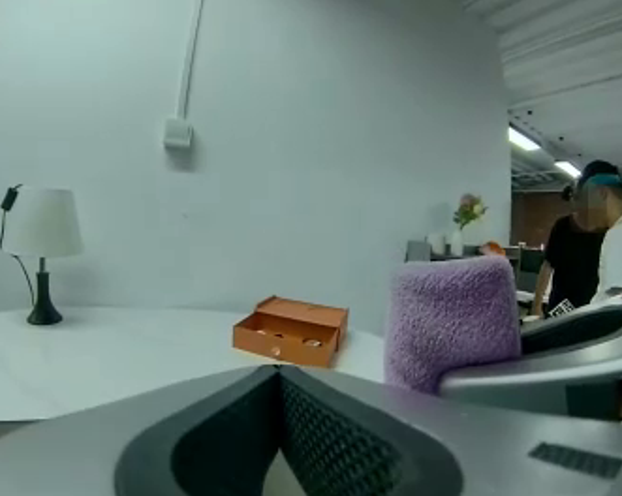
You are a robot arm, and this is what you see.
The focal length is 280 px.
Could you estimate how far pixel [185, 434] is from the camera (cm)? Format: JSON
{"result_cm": 6.1}
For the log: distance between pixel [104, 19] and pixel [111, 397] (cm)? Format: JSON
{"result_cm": 113.3}
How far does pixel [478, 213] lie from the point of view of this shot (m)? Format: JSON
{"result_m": 1.238}
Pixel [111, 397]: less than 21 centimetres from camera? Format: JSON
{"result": false}
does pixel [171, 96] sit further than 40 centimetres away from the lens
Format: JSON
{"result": true}
